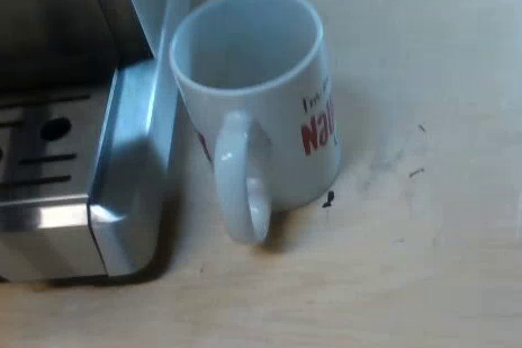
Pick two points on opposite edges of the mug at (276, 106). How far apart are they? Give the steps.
Physical size ≈ 7.6 cm
Edges: (198, 134), (331, 88)
Apparent size = √((331 - 198)² + (134 - 88)²) = 141 px
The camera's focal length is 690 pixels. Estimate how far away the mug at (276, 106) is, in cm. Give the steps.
Depth = focal length · physical size / apparent size = 690 · 7.6 / 141 = 37.2 cm
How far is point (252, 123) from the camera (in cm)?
34.7
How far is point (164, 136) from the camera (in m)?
0.415
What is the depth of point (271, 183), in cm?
39.2
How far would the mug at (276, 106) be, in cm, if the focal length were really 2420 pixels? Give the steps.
Depth = focal length · physical size / apparent size = 2420 · 7.6 / 141 = 130.4 cm
